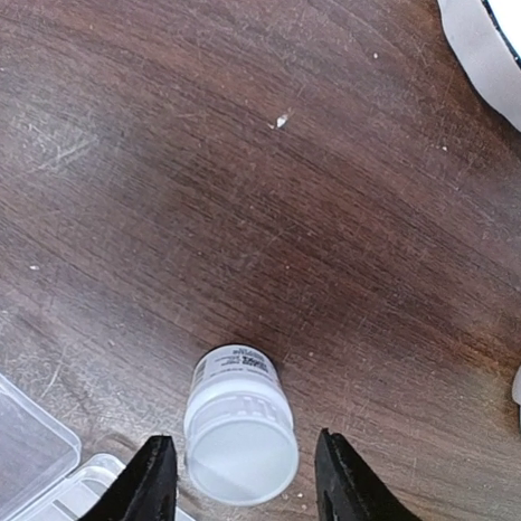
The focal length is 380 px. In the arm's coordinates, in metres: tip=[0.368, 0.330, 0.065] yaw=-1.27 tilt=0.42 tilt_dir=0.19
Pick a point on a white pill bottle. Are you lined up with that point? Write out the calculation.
White pill bottle: pixel (240, 442)
Spot straight below the gripper: (246, 452)
Offset right in the image: about -0.002 m
Offset up in the image: about 0.010 m
Image right, in the arm's axes = (cos(yaw), sin(yaw)) = (cos(-1.27), sin(-1.27)) = (0.296, -0.955)
Image up, in the arm's axes = (-sin(yaw), cos(yaw)) = (0.955, 0.296)
Move = offset right * image right + offset up * image up = -0.002 * (0.296, -0.955) + 0.010 * (0.955, 0.296) = (0.009, 0.005) m
New position = tip + move = (0.368, 0.330) + (0.009, 0.005) = (0.377, 0.335) m
Distance to move = sqrt(0.009^2 + 0.005^2) = 0.010 m
Lined up (within 0.02 m)? 0.010 < 0.02, so yes
